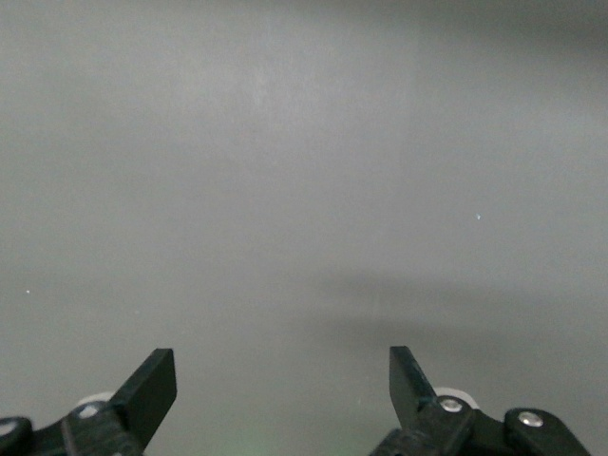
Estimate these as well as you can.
### I'd like the distance from the camera to the table at (284, 380). Give it in cm.
59.3 centimeters

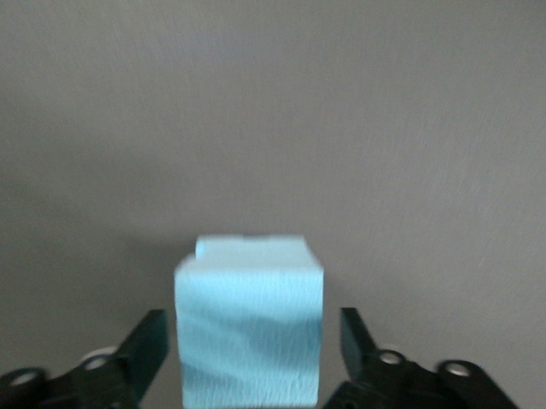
### I'd like the distance from the camera to the blue block at (250, 329). Give it in cm.
13.7 centimeters

